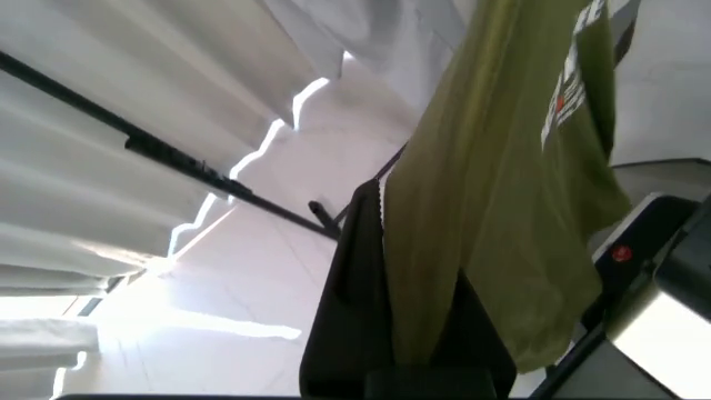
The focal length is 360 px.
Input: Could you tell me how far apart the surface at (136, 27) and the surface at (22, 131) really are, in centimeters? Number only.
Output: 43.5
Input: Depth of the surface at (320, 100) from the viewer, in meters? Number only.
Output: 1.476
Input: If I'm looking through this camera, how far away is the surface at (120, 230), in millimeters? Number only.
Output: 1387
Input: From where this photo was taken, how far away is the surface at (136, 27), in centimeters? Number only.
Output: 102.1
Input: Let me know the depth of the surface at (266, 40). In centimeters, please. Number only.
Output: 127.3
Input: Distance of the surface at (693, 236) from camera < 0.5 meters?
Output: yes
